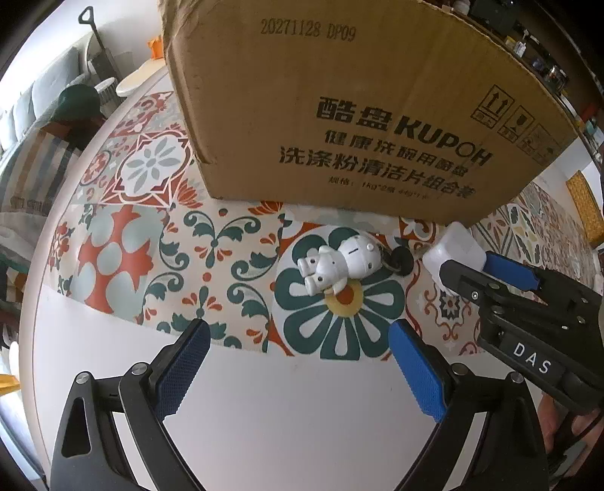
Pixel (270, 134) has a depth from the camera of 102 millimetres.
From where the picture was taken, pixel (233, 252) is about 151 millimetres away.
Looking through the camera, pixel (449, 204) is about 144 millimetres away.
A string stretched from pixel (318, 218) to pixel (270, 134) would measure 77 millimetres.
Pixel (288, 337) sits 135 millimetres from the camera.
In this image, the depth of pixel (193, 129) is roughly 97 millimetres.
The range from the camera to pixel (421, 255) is 165 millimetres.
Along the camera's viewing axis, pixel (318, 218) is 166 millimetres out.
